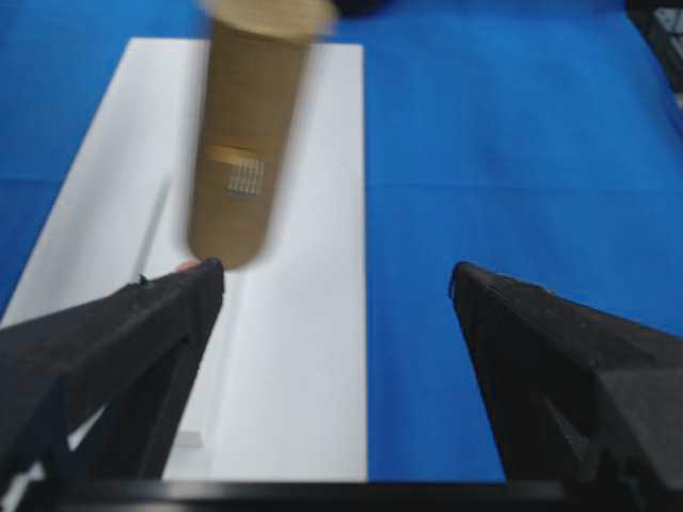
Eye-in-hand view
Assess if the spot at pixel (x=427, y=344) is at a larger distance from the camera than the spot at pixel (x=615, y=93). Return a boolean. False
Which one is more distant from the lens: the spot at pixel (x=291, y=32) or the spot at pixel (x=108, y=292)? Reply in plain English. Looks like the spot at pixel (x=108, y=292).
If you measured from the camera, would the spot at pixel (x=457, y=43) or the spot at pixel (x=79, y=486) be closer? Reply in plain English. The spot at pixel (x=79, y=486) is the nearer one.
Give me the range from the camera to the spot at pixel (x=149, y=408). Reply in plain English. Looks like 13.3 cm.
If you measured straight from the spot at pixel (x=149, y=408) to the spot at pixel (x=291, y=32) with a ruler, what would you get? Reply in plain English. Somewhere around 11.5 cm.
